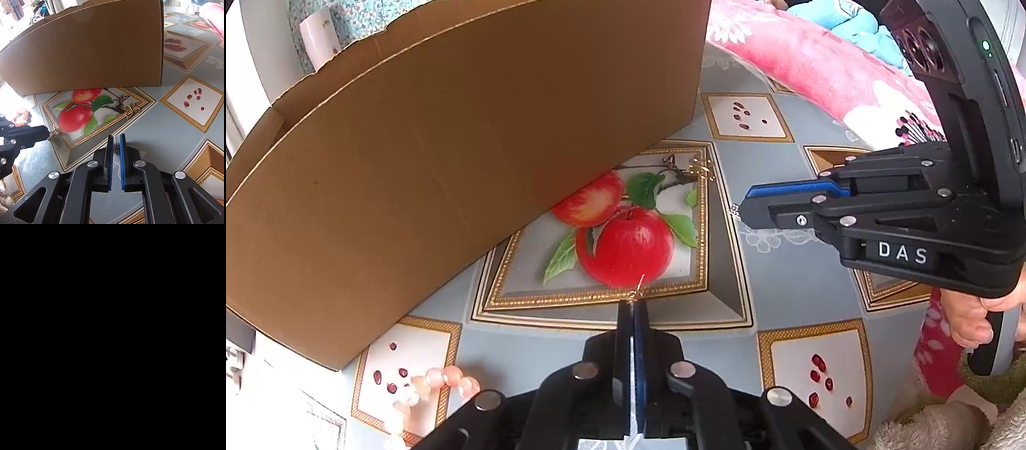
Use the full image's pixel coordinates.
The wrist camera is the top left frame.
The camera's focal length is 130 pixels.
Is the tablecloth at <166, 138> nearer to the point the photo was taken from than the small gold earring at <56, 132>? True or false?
True
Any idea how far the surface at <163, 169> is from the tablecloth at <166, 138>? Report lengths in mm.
32
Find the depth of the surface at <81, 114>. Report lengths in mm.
161
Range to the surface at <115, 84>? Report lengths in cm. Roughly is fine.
16
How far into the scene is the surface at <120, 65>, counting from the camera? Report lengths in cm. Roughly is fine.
14
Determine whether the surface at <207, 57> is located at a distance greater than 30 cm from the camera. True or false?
False
